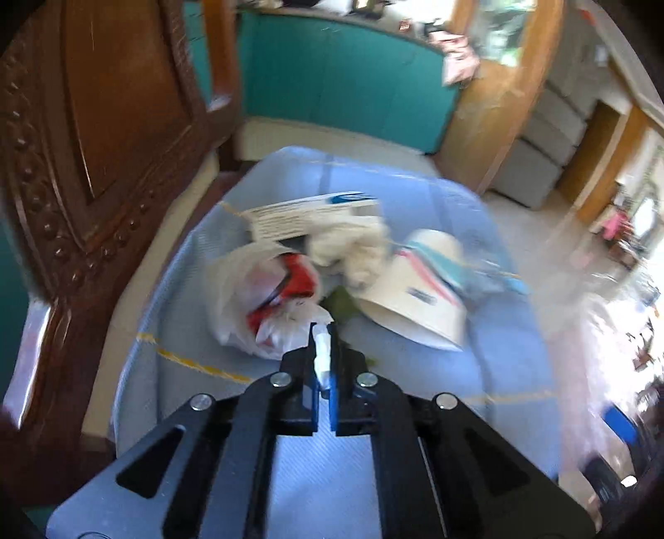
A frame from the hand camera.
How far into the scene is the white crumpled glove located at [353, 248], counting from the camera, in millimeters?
approx. 206 millimeters
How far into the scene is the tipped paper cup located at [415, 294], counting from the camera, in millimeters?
approx. 178 millimeters
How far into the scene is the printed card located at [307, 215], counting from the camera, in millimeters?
approx. 214 millimeters
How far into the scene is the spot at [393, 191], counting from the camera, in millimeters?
approx. 326 millimeters
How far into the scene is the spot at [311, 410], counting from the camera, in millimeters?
approx. 69 millimeters
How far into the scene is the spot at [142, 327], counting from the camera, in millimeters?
approx. 136 millimeters
